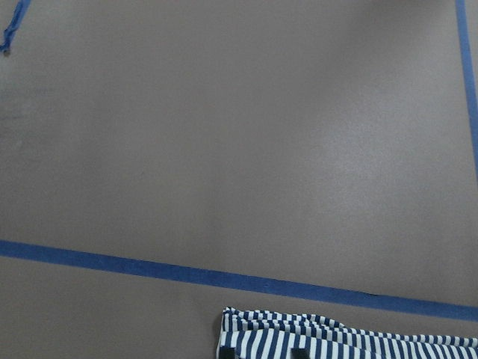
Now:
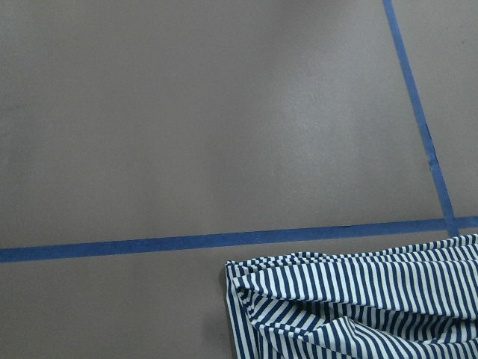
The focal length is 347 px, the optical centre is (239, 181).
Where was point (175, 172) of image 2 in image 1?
[191, 192]
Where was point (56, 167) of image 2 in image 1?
[67, 161]
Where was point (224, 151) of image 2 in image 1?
[250, 179]
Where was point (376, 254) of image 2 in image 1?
[404, 338]
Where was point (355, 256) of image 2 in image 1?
[379, 335]
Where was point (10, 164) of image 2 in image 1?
[22, 148]
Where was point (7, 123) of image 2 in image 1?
[30, 105]
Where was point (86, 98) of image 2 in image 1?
[116, 94]
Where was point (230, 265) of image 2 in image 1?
[228, 312]
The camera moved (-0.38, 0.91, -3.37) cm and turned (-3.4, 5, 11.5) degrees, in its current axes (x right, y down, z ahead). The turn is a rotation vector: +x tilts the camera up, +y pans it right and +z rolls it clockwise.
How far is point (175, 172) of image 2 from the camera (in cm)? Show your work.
In image 1: (191, 192)
Lens distortion: small
Without the rotation = (191, 192) rotated by (3.4, -5, -11.5) degrees = (161, 184)
Parallax in x = 161 - 175 = -14 px
Pixels from centre = 161 - 239 = -78 px
Depth = (focal length · move right - pixels from centre · move ahead) / parallax = (347 · (-0.38) - (-78) · (-3.37)) / (-14) = (-131.86 - 262.86) / (-14) = -394.72 / (-14) = 28.2 cm
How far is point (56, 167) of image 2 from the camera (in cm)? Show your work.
In image 1: (67, 161)
Lens distortion: small
Without the rotation = (67, 161) rotated by (3.4, -5, -11.5) degrees = (25, 179)
Parallax in x = 25 - 56 = -31 px
Pixels from centre = 25 - 239 = -214 px
Depth = (focal length · move right - pixels from centre · move ahead) / parallax = (347 · (-0.38) - (-214) · (-3.37)) / (-31) = (-131.86 - 721.18) / (-31) = -853.04 / (-31) = 27.5 cm
